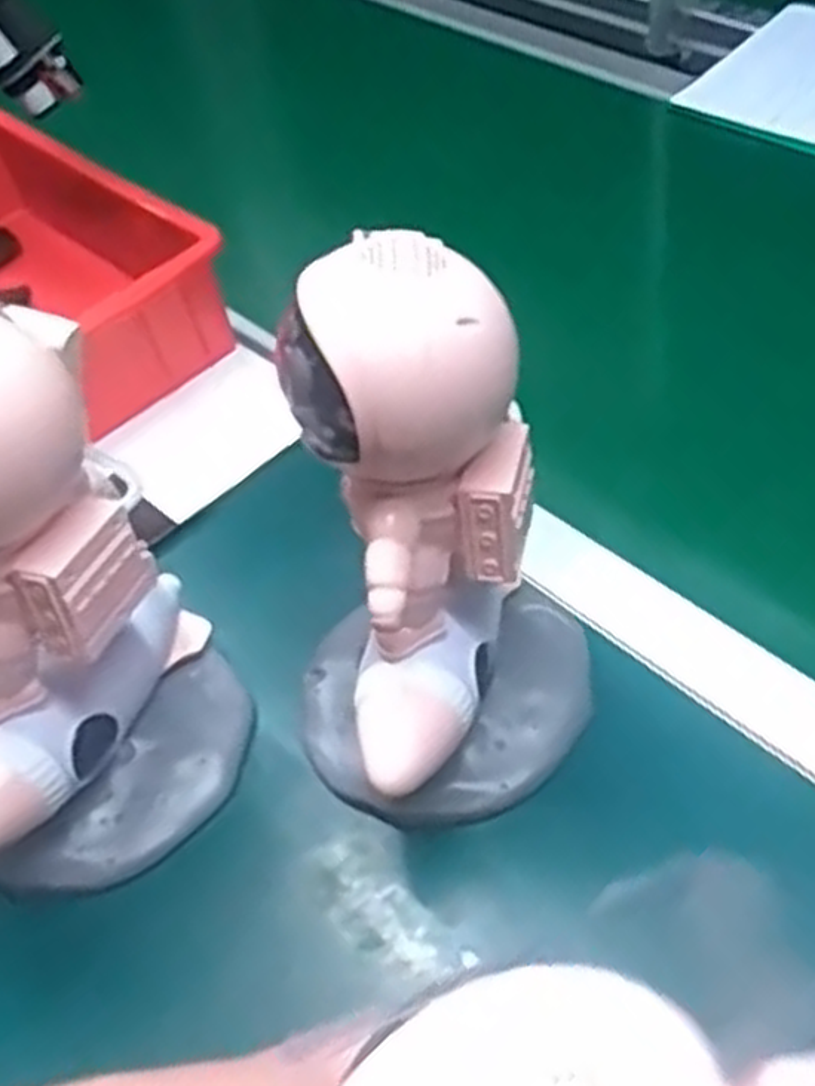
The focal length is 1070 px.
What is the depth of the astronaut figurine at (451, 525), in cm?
42.0
